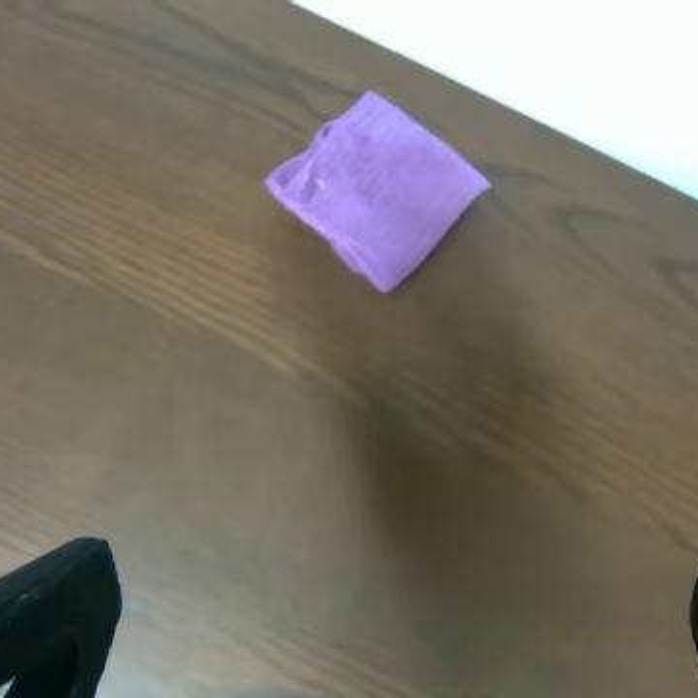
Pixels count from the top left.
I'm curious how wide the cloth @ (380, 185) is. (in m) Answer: 0.122m
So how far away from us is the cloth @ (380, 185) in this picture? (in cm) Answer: 49.3cm
